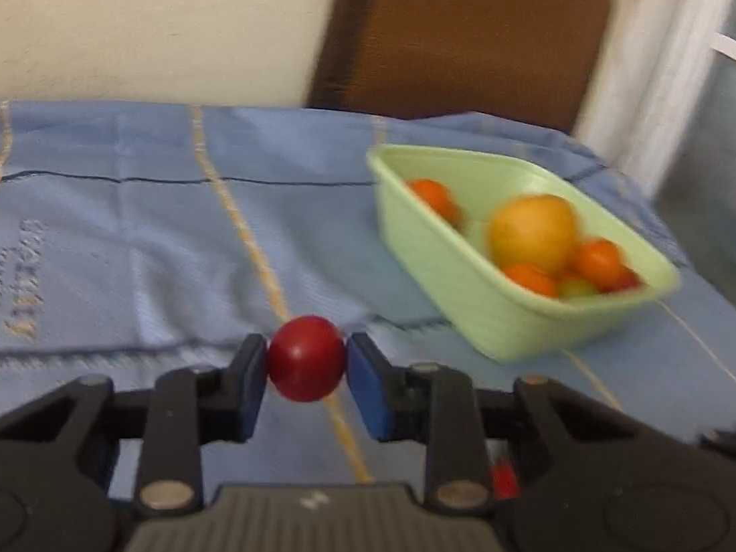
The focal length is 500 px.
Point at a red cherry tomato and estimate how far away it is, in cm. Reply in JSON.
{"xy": [307, 354], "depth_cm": 14.2}
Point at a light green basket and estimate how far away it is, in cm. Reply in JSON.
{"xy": [511, 324], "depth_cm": 21.4}
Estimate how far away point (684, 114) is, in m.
0.483
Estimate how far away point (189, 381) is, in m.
0.096
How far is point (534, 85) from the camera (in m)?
0.515
